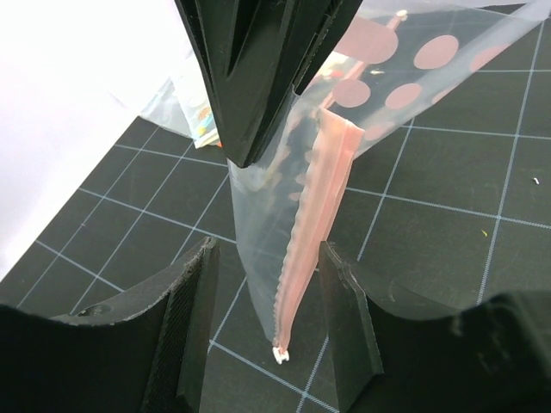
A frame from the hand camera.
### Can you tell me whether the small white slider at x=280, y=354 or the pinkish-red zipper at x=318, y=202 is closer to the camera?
the pinkish-red zipper

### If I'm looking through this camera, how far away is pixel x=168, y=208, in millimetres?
roughly 481 millimetres

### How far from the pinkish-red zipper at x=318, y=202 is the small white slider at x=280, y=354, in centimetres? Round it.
roughly 21 centimetres

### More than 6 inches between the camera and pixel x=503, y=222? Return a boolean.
true

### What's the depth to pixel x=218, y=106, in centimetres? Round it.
roughly 14 centimetres

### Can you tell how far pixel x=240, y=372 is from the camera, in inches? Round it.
roughly 12 inches

